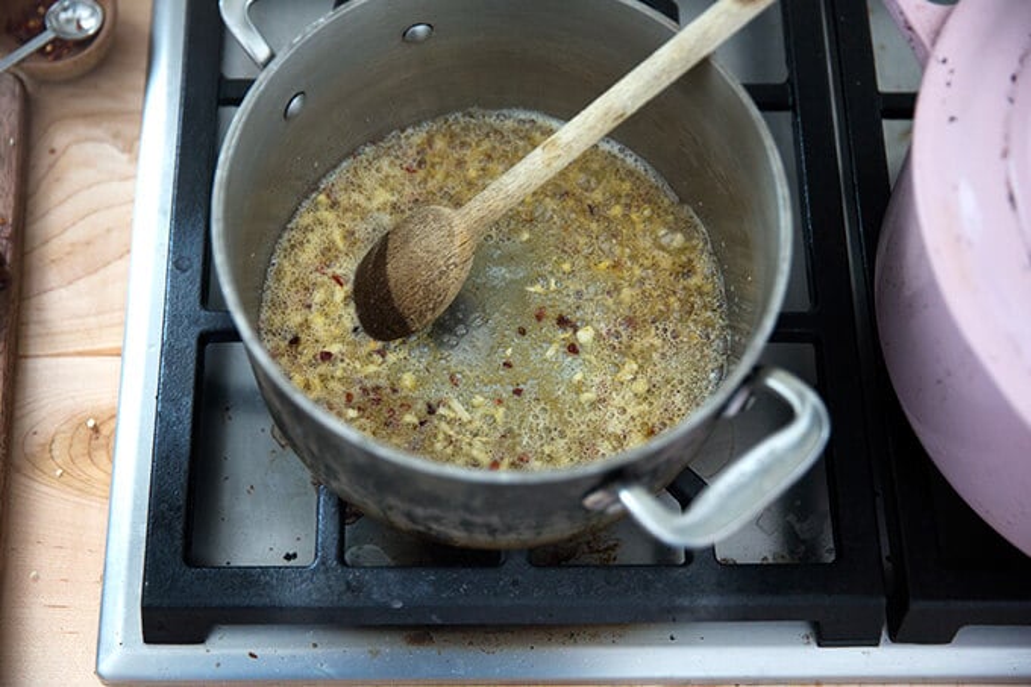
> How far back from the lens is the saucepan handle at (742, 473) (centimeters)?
about 69.3 cm
